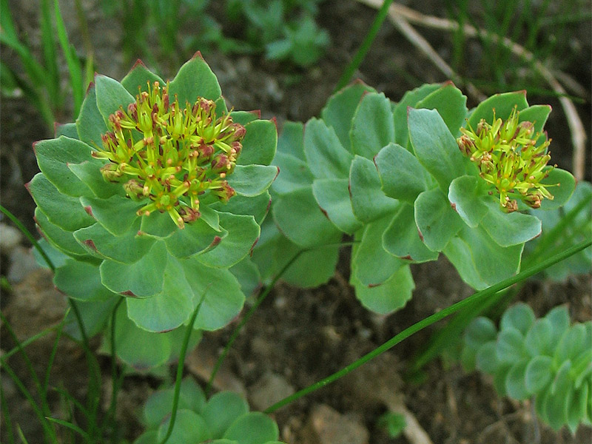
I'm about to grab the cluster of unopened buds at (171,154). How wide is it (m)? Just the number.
0.034
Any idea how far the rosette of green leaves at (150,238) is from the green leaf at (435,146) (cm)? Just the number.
7.9
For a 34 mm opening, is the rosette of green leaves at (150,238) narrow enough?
no
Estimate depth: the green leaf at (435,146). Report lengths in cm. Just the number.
22.9
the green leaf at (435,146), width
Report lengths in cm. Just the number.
1.1
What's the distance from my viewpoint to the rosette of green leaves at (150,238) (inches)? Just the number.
8.9
